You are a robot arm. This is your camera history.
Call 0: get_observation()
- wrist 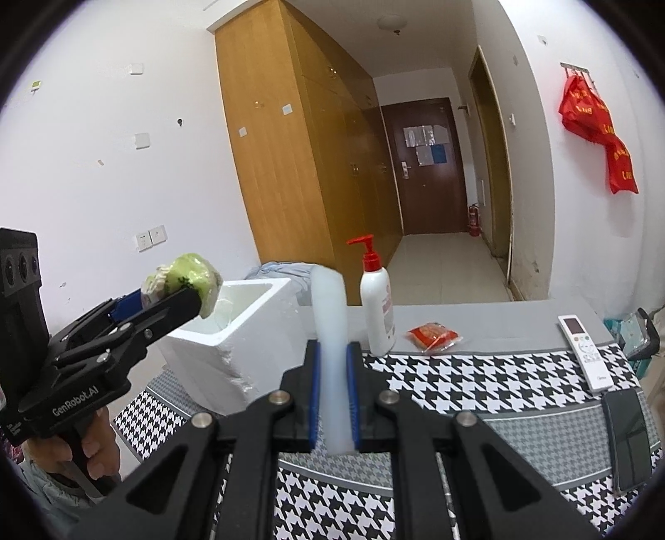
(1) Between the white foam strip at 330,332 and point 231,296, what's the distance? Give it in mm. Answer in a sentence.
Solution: I get 347mm.
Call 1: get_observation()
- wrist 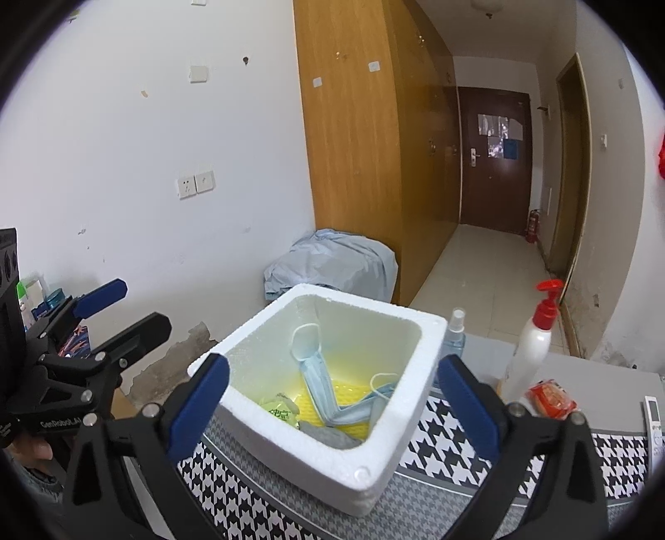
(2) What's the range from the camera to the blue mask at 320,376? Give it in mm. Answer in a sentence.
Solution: The camera is 284mm from the blue mask at 320,376.
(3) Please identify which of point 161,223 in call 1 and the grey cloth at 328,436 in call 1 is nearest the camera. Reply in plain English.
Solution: The grey cloth at 328,436 in call 1, by the look of it.
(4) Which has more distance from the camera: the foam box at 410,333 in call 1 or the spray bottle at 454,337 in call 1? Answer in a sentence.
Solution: The spray bottle is further.
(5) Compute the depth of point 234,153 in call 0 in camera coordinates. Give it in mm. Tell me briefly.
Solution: 1477mm from the camera.
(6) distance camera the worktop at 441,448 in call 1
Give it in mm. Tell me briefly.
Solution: Estimated at 243mm.
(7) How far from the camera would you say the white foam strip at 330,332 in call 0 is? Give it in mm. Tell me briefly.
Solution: Approximately 126mm.
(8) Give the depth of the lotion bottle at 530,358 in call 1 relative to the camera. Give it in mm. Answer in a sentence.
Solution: Its depth is about 203mm.
